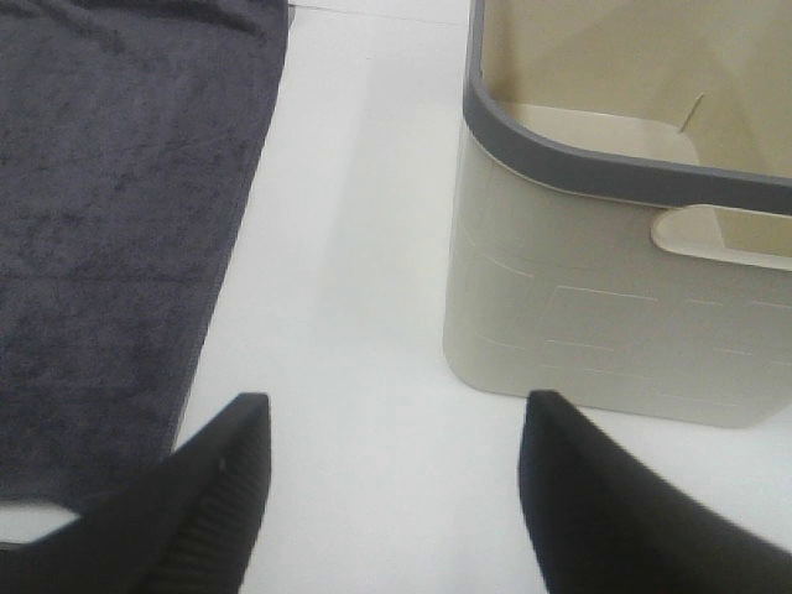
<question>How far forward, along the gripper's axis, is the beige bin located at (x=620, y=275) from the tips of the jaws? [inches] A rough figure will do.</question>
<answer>6 inches.</answer>
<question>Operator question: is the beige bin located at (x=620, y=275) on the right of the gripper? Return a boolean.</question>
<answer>True</answer>
